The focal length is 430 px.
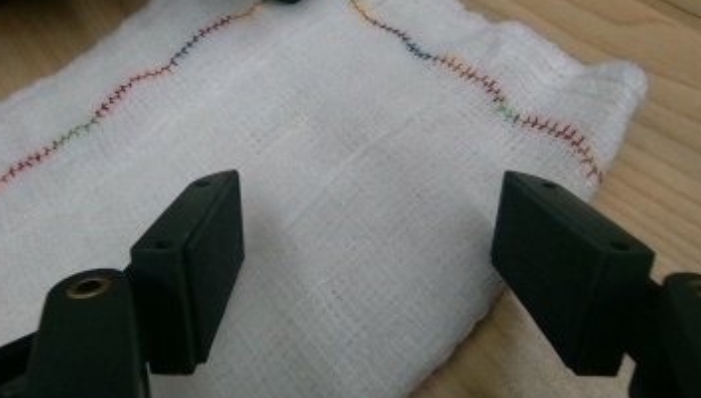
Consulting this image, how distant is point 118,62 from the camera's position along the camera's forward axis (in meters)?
0.142

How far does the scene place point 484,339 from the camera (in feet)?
0.340

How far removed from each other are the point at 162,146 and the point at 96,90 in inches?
1.32

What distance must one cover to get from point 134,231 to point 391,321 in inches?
2.82

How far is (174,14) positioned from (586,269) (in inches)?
5.84

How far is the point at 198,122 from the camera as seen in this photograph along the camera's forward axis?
0.428ft

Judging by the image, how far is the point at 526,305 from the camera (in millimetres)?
83

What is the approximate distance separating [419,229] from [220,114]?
0.228ft

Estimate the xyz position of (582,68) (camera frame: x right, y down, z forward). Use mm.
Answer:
(72, -40, 135)

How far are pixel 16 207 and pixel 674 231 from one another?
0.580 ft

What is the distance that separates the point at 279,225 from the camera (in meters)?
0.115

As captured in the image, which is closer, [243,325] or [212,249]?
[212,249]

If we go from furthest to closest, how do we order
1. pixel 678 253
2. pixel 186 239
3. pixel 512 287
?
pixel 678 253, pixel 512 287, pixel 186 239

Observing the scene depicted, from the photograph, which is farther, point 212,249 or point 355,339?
point 355,339

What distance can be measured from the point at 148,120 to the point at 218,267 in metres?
0.075

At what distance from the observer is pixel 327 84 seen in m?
0.135

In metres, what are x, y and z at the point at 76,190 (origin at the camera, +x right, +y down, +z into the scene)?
(-0.079, -0.003, 0.121)

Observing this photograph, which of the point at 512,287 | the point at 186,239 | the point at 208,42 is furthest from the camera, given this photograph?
the point at 208,42

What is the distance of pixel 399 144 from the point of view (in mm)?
124

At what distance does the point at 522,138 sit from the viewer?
0.124 metres

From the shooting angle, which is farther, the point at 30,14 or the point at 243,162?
the point at 30,14

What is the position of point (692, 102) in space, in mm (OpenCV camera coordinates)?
(103, -29, 132)

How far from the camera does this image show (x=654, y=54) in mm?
141
